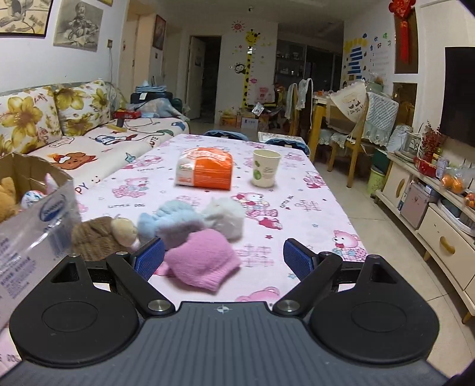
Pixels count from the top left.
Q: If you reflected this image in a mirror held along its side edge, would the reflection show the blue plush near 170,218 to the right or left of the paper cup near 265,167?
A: Right
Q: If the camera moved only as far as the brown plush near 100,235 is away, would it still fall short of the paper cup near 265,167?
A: Yes
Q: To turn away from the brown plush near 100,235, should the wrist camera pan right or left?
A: Right
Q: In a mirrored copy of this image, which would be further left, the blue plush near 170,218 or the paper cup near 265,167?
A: The paper cup
